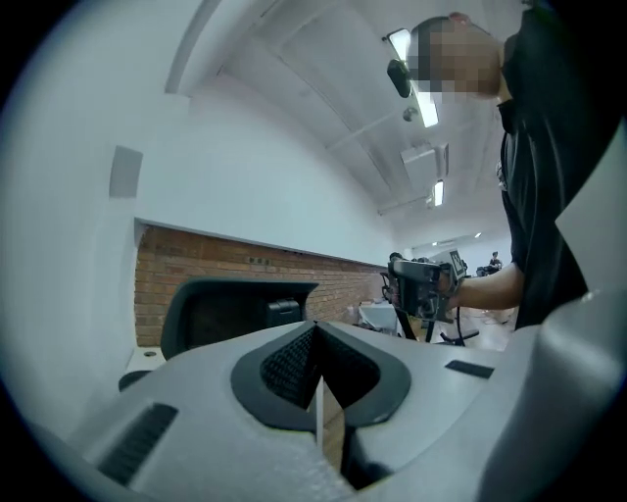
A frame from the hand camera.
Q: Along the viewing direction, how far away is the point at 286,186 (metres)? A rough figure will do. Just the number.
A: 1.3
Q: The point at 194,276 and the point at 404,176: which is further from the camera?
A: point at 404,176
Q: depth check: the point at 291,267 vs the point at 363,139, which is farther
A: point at 363,139
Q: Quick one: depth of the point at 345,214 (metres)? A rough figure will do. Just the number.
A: 2.1
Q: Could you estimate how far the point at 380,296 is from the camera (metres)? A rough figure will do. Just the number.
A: 3.0
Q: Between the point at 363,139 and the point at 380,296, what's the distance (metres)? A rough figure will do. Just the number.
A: 3.1
